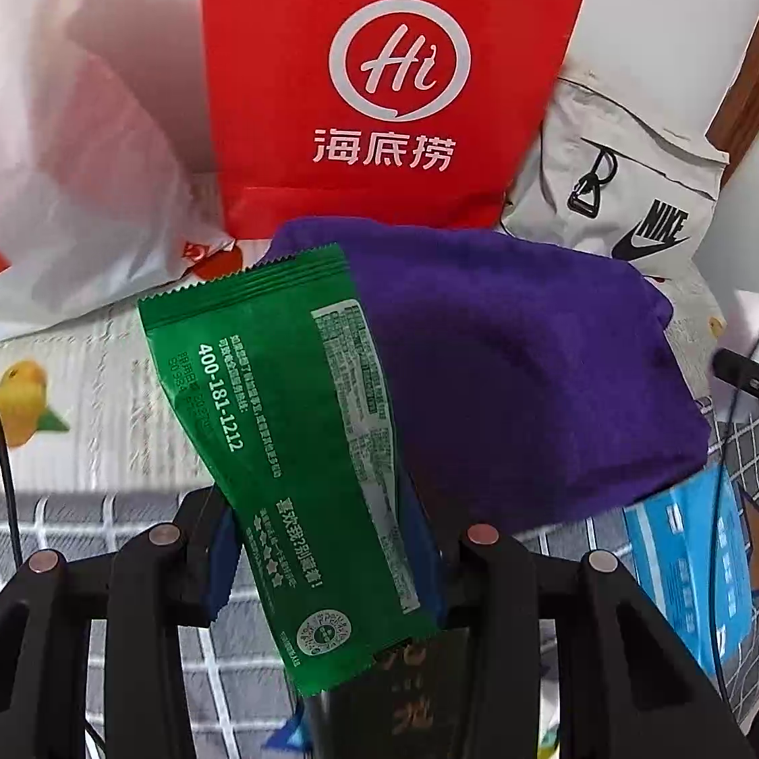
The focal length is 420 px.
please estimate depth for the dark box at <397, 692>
That's 0.123m.
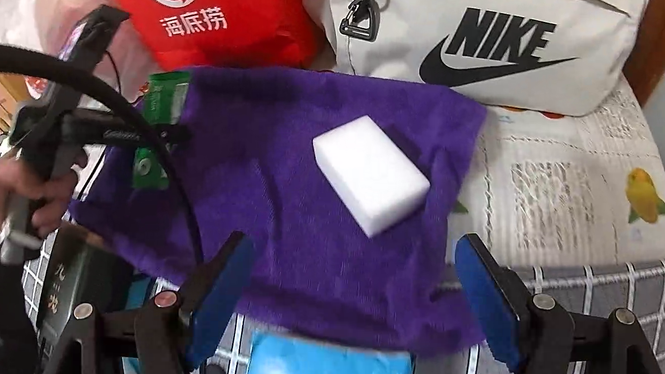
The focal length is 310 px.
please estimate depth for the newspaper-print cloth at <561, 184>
That's 0.230m.
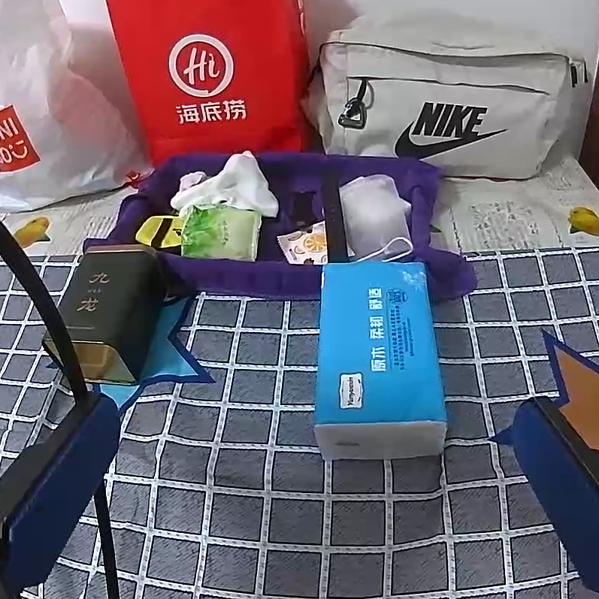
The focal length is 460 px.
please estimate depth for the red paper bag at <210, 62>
That's 0.521m.
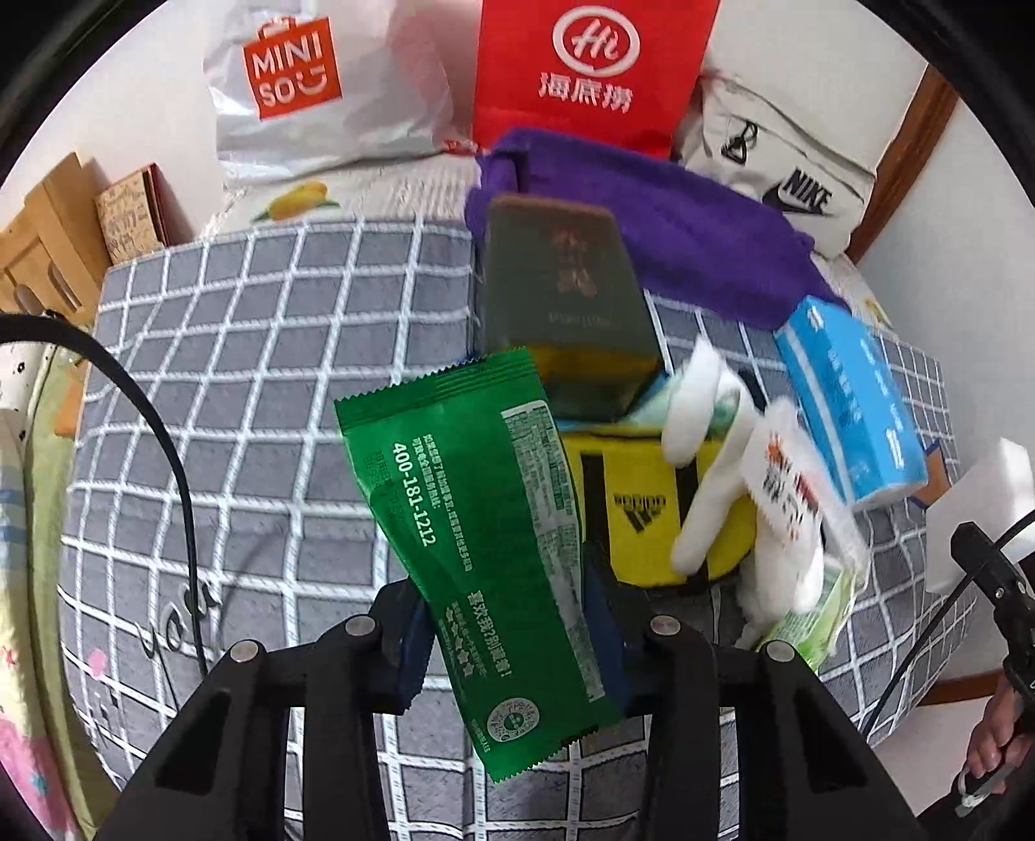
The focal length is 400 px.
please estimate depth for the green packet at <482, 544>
That's 0.099m.
